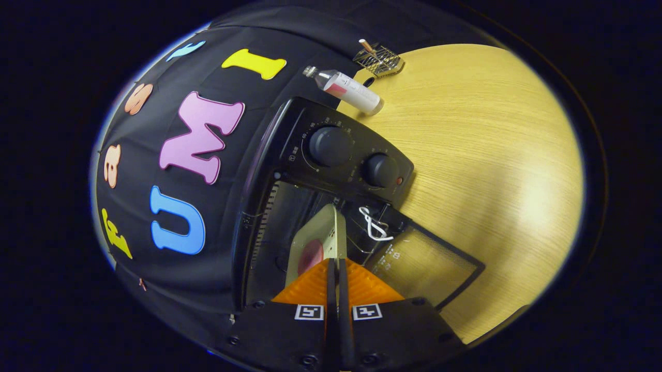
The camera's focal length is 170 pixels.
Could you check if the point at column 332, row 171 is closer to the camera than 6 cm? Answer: nope
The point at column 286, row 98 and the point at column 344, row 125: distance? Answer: roughly 61.5 cm
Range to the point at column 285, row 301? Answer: roughly 7.4 cm
